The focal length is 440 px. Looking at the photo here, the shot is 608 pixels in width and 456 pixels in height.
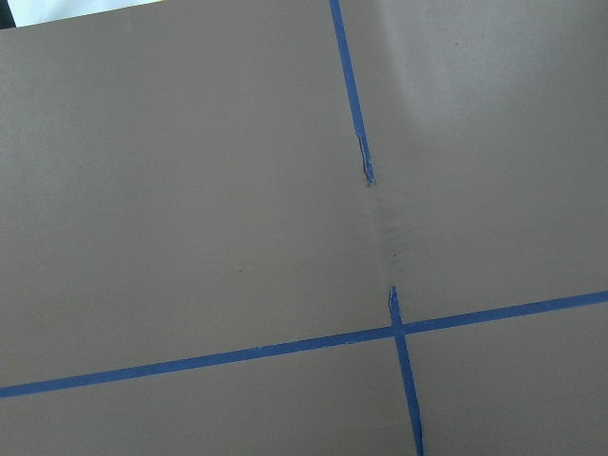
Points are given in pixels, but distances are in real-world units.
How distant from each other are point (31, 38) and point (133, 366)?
0.39m

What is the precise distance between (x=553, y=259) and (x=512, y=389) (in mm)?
129

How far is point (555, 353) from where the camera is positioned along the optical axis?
411mm

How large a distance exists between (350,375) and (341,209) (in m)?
0.16

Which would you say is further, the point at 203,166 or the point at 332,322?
the point at 203,166

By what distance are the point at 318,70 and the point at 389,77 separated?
76 millimetres

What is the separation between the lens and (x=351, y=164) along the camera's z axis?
0.46 meters

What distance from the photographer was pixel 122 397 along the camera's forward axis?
0.42m

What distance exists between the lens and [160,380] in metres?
0.43

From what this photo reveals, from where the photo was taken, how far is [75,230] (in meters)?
0.46

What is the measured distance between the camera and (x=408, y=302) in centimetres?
42.7

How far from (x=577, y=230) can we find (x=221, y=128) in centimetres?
37.3

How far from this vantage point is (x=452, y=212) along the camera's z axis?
44.2 centimetres

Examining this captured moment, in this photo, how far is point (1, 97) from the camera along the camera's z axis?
19.44 inches

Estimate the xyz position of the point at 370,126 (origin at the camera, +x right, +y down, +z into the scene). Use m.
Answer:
(0.069, -0.109, 0.464)

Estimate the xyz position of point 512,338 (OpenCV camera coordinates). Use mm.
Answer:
(196, 102, 416)

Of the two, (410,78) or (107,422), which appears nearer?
(107,422)

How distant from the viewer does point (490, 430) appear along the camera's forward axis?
1.317 ft

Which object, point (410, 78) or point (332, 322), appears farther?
point (410, 78)

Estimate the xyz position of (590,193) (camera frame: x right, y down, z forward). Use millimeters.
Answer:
(284, -37, 438)

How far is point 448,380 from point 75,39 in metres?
0.54
